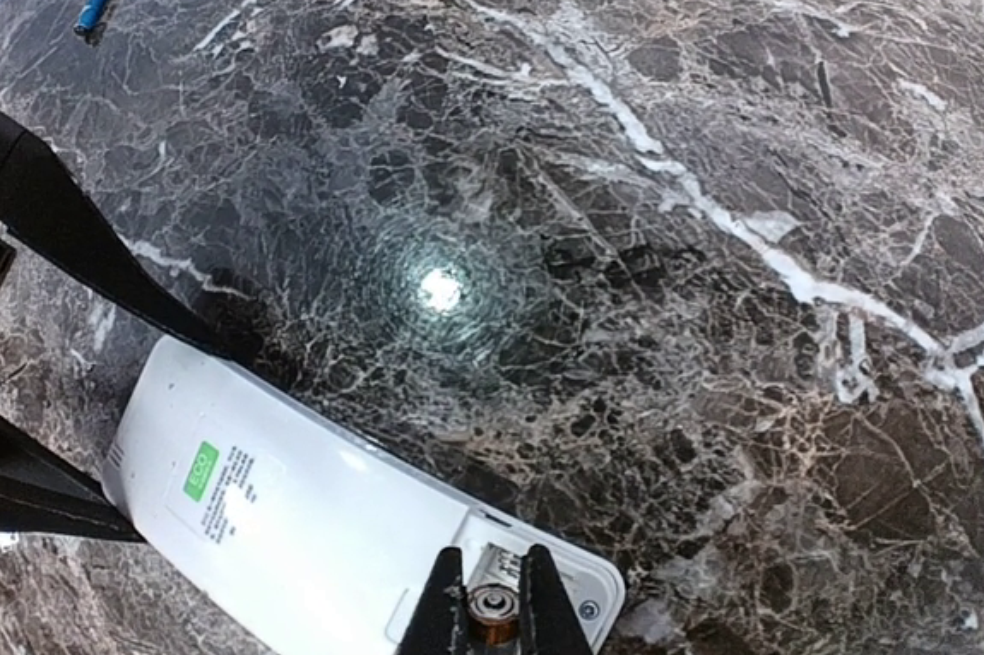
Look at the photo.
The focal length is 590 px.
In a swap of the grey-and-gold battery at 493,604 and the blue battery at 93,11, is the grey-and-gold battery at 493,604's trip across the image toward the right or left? left
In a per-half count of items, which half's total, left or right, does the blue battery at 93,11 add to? left
